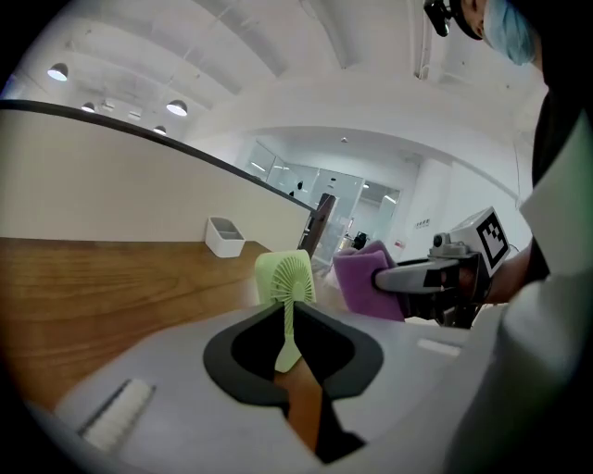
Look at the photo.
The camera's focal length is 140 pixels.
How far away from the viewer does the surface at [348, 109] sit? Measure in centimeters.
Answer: Depth: 149 centimeters.
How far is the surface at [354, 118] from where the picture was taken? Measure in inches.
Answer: It's roughly 58 inches from the lens.
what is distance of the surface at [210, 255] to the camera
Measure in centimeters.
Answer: Looks like 37 centimeters.
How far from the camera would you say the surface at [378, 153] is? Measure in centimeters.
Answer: Estimated at 287 centimeters.
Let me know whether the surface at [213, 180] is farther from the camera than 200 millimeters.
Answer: yes
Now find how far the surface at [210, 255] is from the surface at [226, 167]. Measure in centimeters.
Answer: About 29 centimeters.
